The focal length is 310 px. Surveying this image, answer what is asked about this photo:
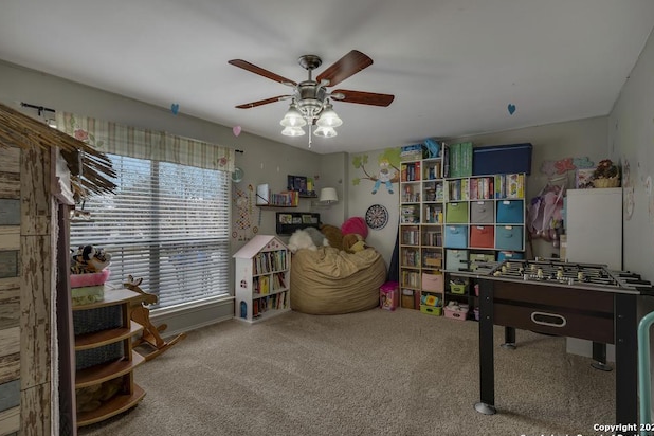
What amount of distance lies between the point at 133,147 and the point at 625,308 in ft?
12.0

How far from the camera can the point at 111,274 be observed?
2.73 m

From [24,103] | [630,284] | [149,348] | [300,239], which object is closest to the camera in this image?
[630,284]

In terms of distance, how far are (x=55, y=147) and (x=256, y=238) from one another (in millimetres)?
2988

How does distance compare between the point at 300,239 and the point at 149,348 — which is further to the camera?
the point at 300,239

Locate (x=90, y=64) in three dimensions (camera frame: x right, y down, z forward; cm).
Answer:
(-170, -111, 219)

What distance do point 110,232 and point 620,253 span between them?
4.39 meters

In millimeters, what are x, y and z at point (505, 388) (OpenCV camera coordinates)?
(1247, 1195, 2162)

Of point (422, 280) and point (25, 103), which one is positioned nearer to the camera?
point (25, 103)

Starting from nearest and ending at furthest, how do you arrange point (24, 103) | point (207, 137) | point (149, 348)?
point (24, 103) → point (149, 348) → point (207, 137)

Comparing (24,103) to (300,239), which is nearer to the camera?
(24,103)

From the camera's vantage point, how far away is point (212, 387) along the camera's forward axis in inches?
84.8

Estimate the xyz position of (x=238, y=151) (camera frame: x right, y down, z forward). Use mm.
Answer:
(-1103, -825, 3818)

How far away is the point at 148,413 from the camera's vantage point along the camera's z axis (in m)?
1.88

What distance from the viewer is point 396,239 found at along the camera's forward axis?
15.2 feet

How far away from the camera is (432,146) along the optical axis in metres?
4.04

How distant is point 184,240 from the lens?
328 centimetres

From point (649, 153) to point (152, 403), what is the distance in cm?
346

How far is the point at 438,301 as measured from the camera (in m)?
3.93

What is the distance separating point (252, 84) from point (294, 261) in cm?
234

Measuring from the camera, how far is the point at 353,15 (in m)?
1.67

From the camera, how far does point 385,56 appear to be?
6.85ft

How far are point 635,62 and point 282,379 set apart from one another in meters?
3.39
